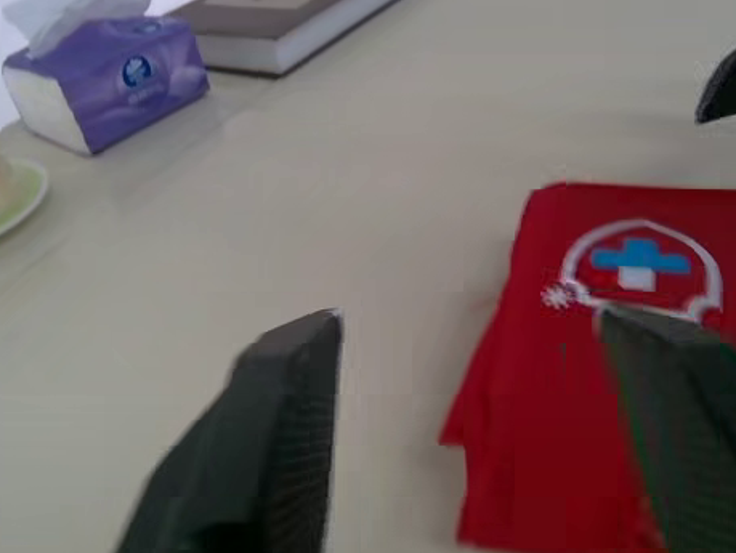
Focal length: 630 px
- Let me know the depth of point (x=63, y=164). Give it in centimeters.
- Around 46 centimeters.
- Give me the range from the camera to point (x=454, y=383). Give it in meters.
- Around 0.25 meters.
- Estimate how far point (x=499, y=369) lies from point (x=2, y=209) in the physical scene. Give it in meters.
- It comes to 0.34 meters.
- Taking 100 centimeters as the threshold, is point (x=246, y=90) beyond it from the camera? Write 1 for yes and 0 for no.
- 0
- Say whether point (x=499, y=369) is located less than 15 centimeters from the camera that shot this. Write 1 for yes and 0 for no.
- 0
